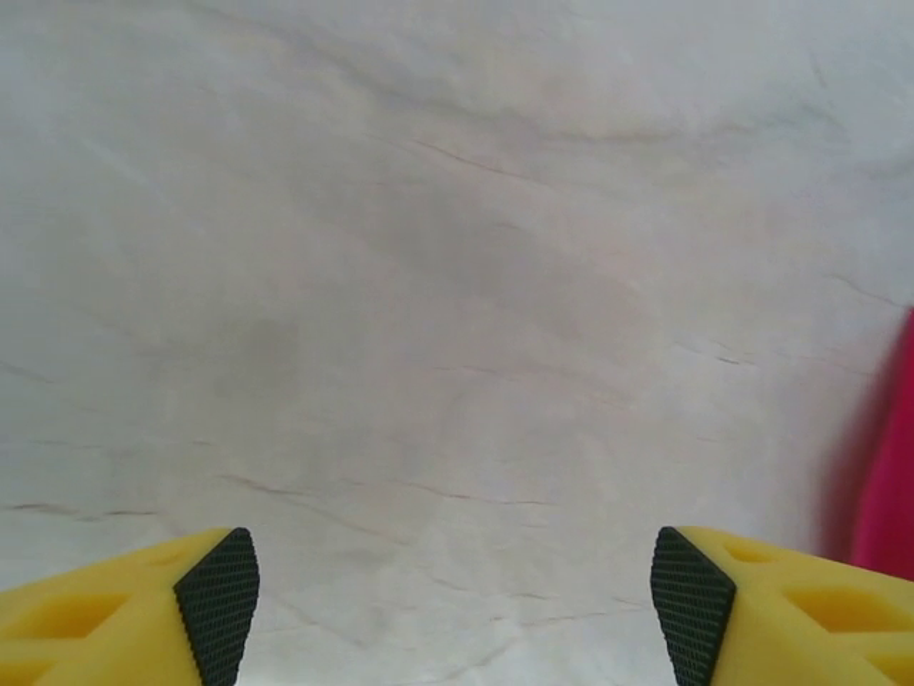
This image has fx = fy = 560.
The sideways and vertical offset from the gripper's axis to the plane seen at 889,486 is 16 cm right and 6 cm down.
